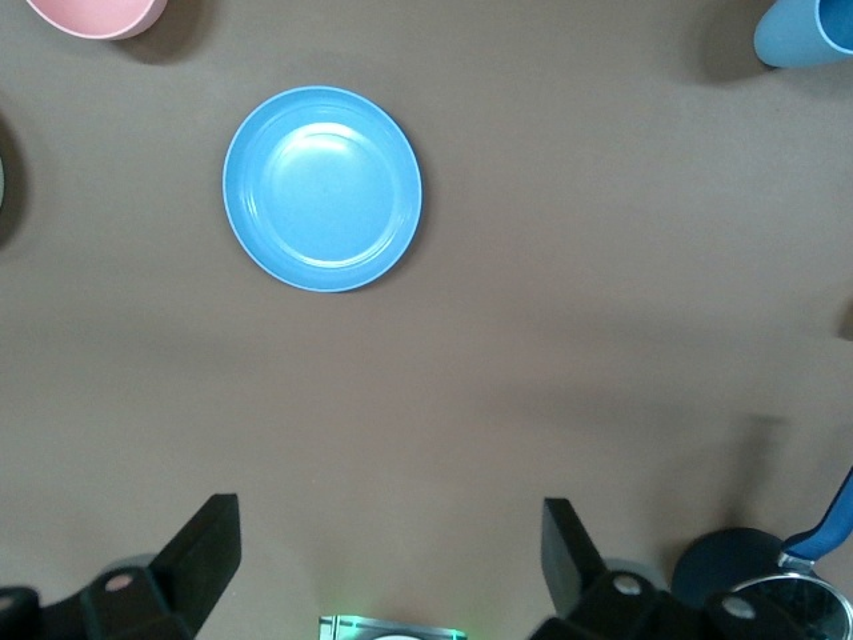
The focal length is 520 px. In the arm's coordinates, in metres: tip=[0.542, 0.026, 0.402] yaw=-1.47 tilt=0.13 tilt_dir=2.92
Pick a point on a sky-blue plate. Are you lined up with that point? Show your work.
Sky-blue plate: pixel (323, 187)
Spot straight below the gripper: (431, 289)
Gap right in the image ≈ -0.109 m
Gap up in the image ≈ 0.106 m
Image right, in the arm's axes = (cos(yaw), sin(yaw)) = (cos(-1.47), sin(-1.47)) = (0.101, -0.995)
Image up, in the arm's axes = (-sin(yaw), cos(yaw)) = (0.995, 0.101)
Move = gap right × image right + gap up × image up = -0.109 × (0.101, -0.995) + 0.106 × (0.995, 0.101) = (0.094, 0.119) m
Goal = tip + move = (0.542, 0.026) + (0.094, 0.119) = (0.636, 0.145) m
Distance to move = √(0.094² + 0.119²) = 0.152 m
Lined up (within 0.02 m)? 0.152 ≥ 0.02, so no
